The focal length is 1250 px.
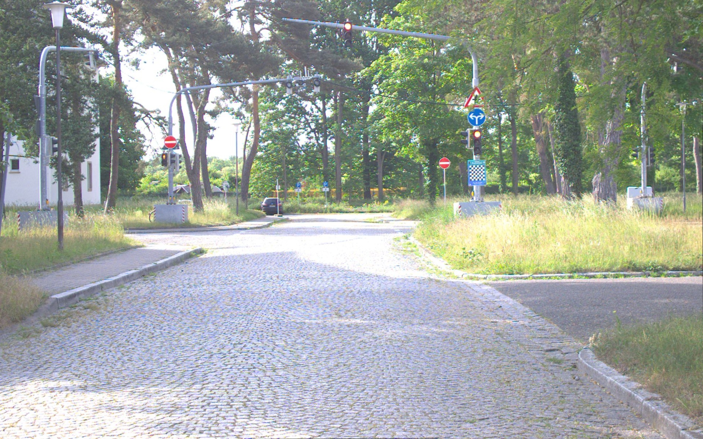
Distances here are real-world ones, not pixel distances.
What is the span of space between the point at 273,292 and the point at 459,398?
32.4 ft

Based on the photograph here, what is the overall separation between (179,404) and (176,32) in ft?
181

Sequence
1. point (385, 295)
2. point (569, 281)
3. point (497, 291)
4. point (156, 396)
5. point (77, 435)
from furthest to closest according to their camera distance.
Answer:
1. point (569, 281)
2. point (497, 291)
3. point (385, 295)
4. point (156, 396)
5. point (77, 435)

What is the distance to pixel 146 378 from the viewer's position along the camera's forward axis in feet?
34.3

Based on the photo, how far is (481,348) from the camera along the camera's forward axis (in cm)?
1259

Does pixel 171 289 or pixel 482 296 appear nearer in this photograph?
pixel 482 296

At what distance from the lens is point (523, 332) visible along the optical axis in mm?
14311

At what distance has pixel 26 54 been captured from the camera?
178ft

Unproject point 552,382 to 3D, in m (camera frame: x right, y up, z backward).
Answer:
(1.69, -1.39, -10.47)

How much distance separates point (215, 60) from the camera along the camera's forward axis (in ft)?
202

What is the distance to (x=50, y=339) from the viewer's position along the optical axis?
14.0 m

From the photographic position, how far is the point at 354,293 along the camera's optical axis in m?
18.7

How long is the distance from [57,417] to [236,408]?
1243mm

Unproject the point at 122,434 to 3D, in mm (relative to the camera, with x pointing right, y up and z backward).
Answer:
(-1459, -1398, -8062)

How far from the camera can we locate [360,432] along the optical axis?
26.4 ft

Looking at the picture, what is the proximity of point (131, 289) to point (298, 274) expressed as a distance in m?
3.62

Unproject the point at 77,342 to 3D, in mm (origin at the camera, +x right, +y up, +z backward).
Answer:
(-2919, -1366, -13458)

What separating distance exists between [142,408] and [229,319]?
5952 millimetres

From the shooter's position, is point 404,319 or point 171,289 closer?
point 404,319

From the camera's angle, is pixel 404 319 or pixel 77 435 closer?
pixel 77 435

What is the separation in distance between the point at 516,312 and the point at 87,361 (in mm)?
6768

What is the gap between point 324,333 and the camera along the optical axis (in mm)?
13598

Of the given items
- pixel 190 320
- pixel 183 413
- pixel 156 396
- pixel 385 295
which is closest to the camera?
pixel 183 413
